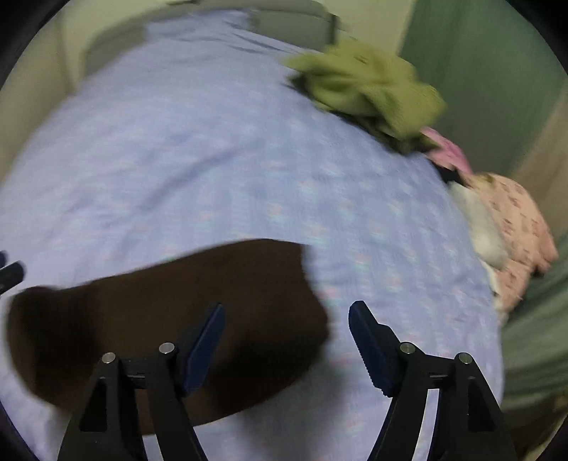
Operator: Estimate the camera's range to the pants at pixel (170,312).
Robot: About 207 millimetres from the camera.
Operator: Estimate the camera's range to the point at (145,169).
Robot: About 309 millimetres from the camera.
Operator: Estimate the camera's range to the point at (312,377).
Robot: About 217 millimetres from the camera.
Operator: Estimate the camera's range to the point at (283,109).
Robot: About 445 millimetres from the camera.
